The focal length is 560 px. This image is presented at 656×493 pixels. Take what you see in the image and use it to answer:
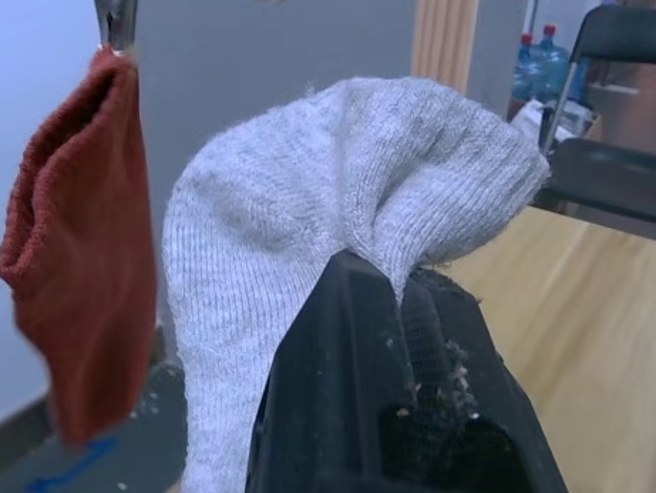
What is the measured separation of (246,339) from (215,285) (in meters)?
0.015

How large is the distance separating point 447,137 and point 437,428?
6.1 centimetres

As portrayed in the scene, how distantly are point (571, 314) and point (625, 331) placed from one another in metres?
0.041

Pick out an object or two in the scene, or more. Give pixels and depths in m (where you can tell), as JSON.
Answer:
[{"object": "rust red sock", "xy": [73, 272]}, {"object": "light grey knit sock", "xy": [345, 187], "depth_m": 0.106}]

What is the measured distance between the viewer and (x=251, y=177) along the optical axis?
12.1 cm

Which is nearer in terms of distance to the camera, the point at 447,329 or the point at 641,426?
the point at 447,329

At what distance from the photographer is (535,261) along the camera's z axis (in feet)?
1.678

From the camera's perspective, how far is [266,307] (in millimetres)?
110

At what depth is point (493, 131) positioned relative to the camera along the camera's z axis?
10.7 cm

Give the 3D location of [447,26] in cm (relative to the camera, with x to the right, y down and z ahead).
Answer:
(13.1, -24.1, 60.9)

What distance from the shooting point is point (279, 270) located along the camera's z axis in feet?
0.366

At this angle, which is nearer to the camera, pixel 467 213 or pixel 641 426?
pixel 467 213

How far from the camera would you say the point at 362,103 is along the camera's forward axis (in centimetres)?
11.6

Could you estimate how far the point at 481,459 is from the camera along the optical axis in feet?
0.202

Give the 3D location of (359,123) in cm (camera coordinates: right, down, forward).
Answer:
(0.6, -2.5, 11.3)

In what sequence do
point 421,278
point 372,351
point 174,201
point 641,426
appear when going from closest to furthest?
1. point 372,351
2. point 421,278
3. point 174,201
4. point 641,426

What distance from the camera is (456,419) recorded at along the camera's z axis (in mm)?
63

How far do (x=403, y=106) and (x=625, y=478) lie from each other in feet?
1.013
